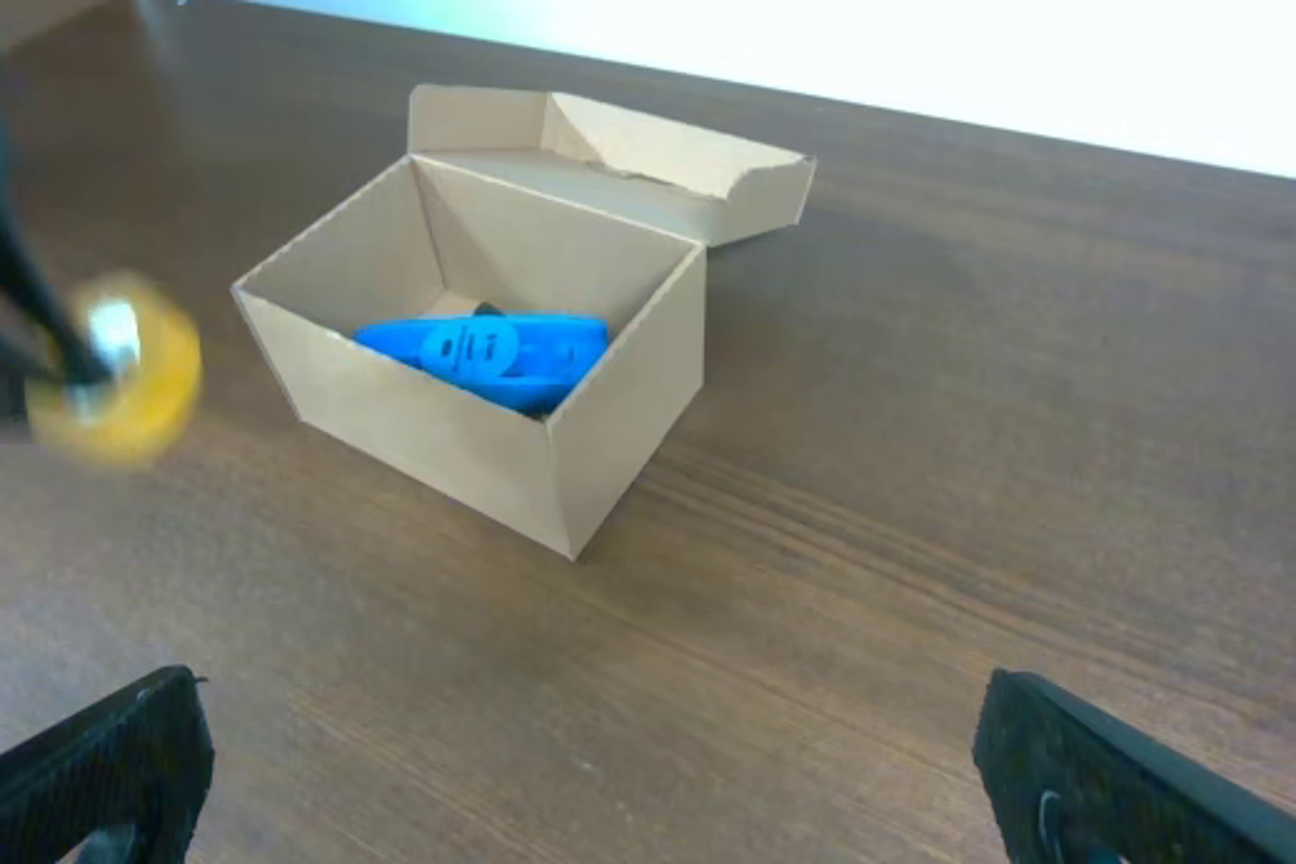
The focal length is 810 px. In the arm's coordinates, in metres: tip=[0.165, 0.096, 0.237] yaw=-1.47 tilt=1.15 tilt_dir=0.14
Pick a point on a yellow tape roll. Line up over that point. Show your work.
Yellow tape roll: pixel (83, 415)
Going straight down, the gripper lands: below the picture
Gap right in the picture ≈ -0.178 m
Gap up in the picture ≈ 0.134 m
Picture right, in the arm's axes = (cos(yaw), sin(yaw)) = (cos(-1.47), sin(-1.47)) = (0.101, -0.995)
Picture up, in the arm's axes = (-sin(yaw), cos(yaw)) = (0.995, 0.101)
Move = gap right · picture right + gap up · picture up = -0.178 · (0.101, -0.995) + 0.134 · (0.995, 0.101) = (0.115, 0.191) m
Target = tip + move = (0.165, 0.096) + (0.115, 0.191) = (0.280, 0.287) m
Distance to move = √(0.115² + 0.191²) = 0.223 m
Lined up to begin with (within 0.02 m)? 0.223 ≥ 0.02, so no
